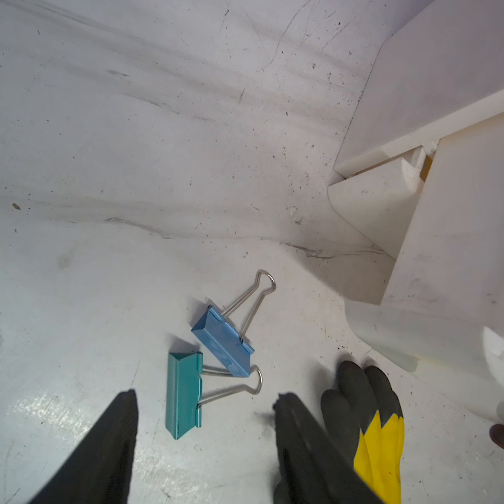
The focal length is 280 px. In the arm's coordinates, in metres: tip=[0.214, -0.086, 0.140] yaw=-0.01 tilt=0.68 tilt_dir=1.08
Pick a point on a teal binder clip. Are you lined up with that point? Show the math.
Teal binder clip: at (185, 364)
Where the gripper would land if lowered vertically: (152, 340)
Gap right in the image ≈ 0.021 m
Gap up in the image ≈ -0.015 m
Image right, in the arm's axes = (cos(yaw), sin(yaw)) = (cos(-0.01), sin(-0.01)) = (1.000, -0.010)
Image up, in the arm's axes = (-sin(yaw), cos(yaw)) = (0.010, 1.000)
Move = gap right × image right + gap up × image up = 0.021 × (1.000, -0.010) + (-0.015) × (0.010, 1.000) = (0.021, -0.015) m
Target = tip + move = (0.214, -0.086) + (0.021, -0.015) = (0.235, -0.101) m
Distance to move = √(0.021² + (-0.015)²) = 0.026 m
Lined up (within 0.02 m)? 0.026 ≥ 0.02, so no
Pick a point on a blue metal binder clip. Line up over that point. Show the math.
Blue metal binder clip: at (218, 334)
Where the gripper would land if lowered vertically: (152, 340)
Gap right in the image ≈ 0.046 m
Gap up in the image ≈ 0.004 m
Image right, in the arm's axes = (cos(yaw), sin(yaw)) = (cos(-0.01), sin(-0.01)) = (1.000, -0.010)
Image up, in the arm's axes = (-sin(yaw), cos(yaw)) = (0.010, 1.000)
Move = gap right × image right + gap up × image up = 0.046 × (1.000, -0.010) + 0.004 × (0.010, 1.000) = (0.046, 0.004) m
Target = tip + move = (0.214, -0.086) + (0.046, 0.004) = (0.260, -0.082) m
Distance to move = √(0.046² + 0.004²) = 0.046 m
Already lined up (within 0.02 m)? 0.046 ≥ 0.02, so no
